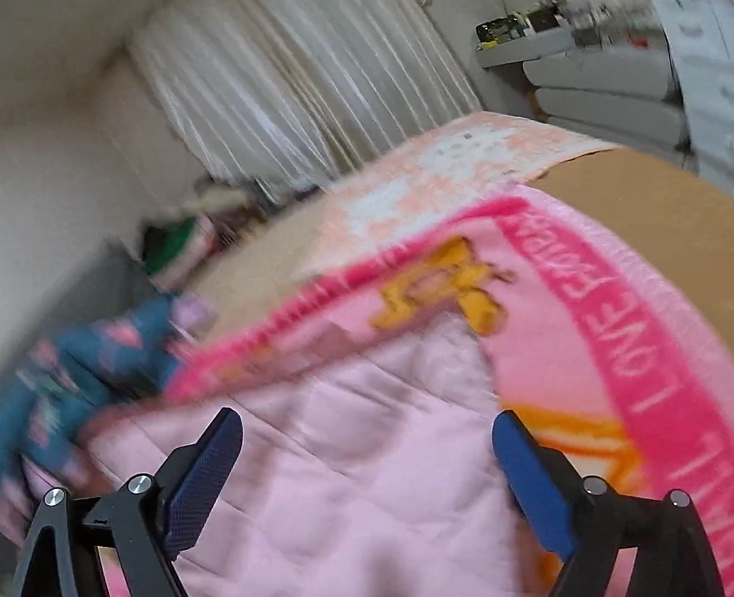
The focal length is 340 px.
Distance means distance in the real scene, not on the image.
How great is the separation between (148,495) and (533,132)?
1.041 m

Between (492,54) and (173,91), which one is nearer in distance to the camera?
(492,54)

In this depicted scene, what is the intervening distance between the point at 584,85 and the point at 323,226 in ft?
4.671

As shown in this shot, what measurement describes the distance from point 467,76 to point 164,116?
99.24 inches

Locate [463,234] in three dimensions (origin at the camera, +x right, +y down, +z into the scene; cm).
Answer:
(15.1, -10.3, 51.9)

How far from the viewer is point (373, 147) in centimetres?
248.6

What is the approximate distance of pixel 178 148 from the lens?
2.420 meters

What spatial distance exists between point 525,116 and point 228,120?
7.792ft

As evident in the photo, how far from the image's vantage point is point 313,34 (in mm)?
1957

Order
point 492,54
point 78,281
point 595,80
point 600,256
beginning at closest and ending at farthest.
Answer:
point 600,256 < point 595,80 < point 78,281 < point 492,54

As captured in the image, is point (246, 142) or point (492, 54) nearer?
point (492, 54)

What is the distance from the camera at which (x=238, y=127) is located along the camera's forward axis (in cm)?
234.6

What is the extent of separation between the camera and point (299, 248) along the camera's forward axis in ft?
3.720

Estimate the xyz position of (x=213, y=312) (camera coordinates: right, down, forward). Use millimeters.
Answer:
(-554, 45, 1146)

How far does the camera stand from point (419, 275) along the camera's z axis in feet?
1.781

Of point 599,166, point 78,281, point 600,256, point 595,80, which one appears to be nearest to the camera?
point 600,256

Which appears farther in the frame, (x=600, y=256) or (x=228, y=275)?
(x=228, y=275)

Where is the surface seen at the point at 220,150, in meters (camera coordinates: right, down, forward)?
(-1.173, -1.215, 2.398)

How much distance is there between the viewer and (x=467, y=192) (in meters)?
0.699

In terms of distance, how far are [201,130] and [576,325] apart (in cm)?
287.9

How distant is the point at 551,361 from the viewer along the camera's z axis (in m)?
0.294

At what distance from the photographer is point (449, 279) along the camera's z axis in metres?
0.492

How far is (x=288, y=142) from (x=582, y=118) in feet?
6.825
